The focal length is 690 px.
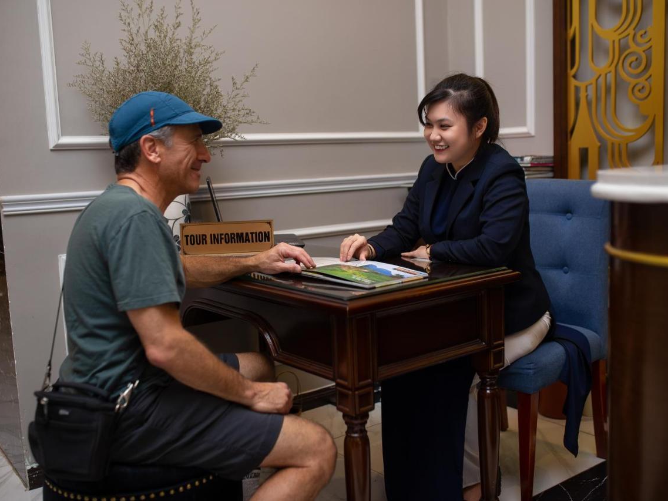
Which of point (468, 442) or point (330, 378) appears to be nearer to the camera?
point (330, 378)

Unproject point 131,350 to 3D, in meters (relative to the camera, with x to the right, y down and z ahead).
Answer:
(-0.45, 0.22, 1.53)

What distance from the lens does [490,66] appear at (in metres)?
3.45

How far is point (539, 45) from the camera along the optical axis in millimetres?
3248

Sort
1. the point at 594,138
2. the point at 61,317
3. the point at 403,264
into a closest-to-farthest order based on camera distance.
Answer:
1. the point at 403,264
2. the point at 61,317
3. the point at 594,138

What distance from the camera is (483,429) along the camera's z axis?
201cm

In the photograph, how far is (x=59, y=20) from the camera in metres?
2.41

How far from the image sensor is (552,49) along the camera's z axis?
10.7 ft

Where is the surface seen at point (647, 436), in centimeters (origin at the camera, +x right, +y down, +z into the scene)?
(50, 30, 110)

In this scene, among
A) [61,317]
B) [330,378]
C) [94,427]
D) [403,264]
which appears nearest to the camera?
[94,427]

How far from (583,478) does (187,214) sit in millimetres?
1736

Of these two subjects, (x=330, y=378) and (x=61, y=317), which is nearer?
(x=330, y=378)

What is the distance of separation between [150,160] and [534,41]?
224 centimetres

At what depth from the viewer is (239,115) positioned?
2817 millimetres

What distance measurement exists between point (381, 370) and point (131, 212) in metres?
0.70

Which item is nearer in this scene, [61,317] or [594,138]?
[61,317]

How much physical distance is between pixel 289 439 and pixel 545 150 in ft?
7.43

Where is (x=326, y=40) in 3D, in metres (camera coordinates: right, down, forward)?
(-0.03, -0.96, 3.13)

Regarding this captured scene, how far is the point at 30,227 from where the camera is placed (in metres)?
2.43

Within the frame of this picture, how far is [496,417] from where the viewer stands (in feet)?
6.62

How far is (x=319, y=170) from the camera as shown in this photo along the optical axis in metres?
3.17

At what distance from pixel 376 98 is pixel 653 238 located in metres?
2.43

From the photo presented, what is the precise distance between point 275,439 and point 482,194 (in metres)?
1.01
